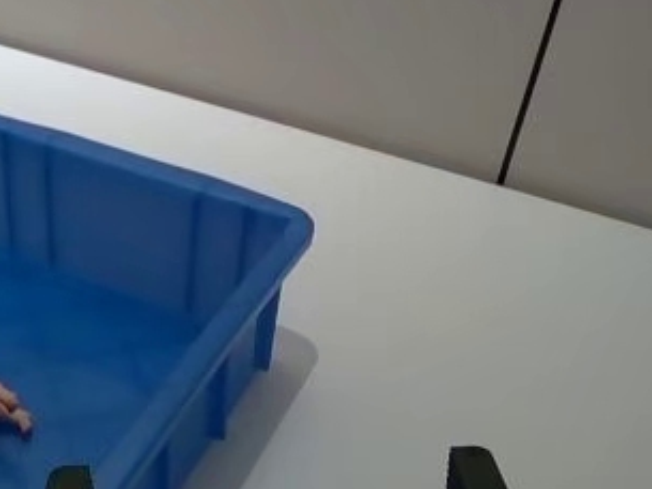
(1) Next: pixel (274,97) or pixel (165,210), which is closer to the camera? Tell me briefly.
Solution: Pixel (165,210).
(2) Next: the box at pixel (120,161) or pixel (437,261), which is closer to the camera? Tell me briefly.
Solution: The box at pixel (120,161).
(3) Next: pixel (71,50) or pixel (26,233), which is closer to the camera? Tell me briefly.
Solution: Pixel (26,233).
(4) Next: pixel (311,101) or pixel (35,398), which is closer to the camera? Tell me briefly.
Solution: Pixel (35,398).
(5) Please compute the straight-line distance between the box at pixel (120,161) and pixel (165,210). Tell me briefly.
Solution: Best guess: 29 mm.
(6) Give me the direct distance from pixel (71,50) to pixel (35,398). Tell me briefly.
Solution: Roughly 342 mm.
